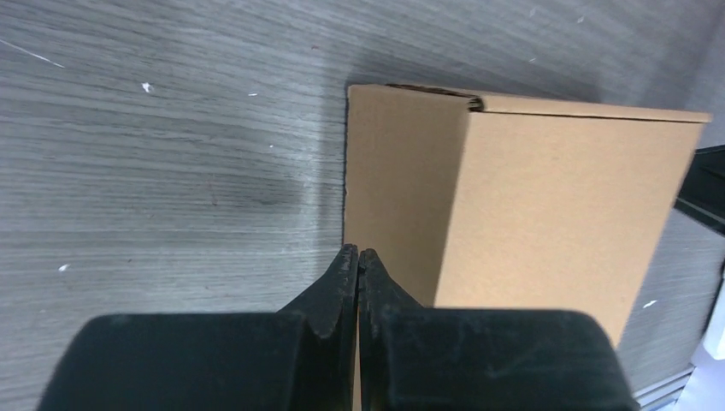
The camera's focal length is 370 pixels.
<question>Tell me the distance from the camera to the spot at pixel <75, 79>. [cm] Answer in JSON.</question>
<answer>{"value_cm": 11.8}</answer>
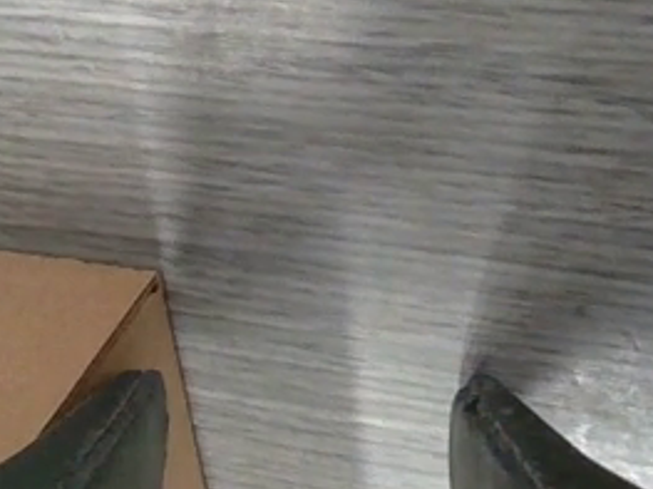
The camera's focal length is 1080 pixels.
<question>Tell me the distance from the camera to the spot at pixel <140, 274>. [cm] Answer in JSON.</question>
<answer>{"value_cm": 15.5}</answer>
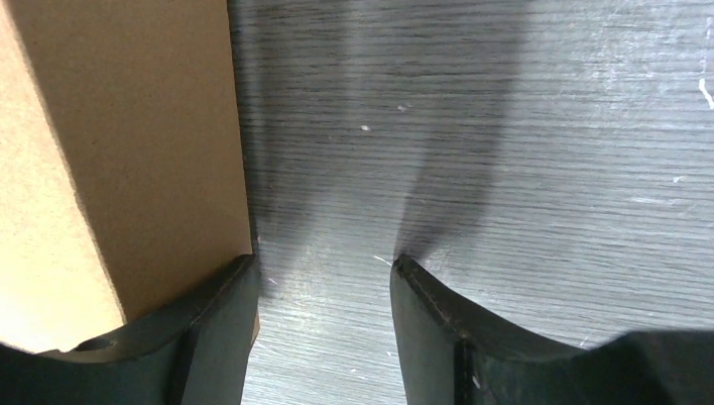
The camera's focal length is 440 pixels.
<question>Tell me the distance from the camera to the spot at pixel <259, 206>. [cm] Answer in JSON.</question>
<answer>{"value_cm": 15.0}</answer>
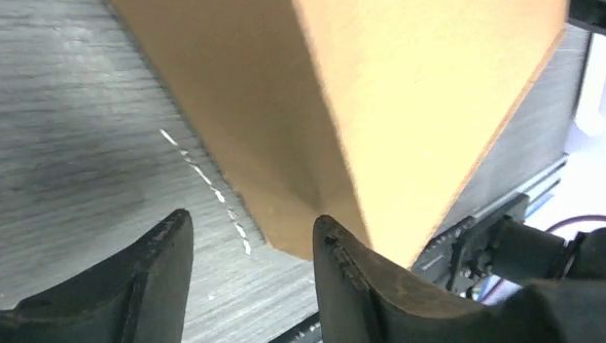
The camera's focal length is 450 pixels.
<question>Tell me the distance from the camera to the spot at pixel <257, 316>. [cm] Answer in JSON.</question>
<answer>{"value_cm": 22.4}</answer>
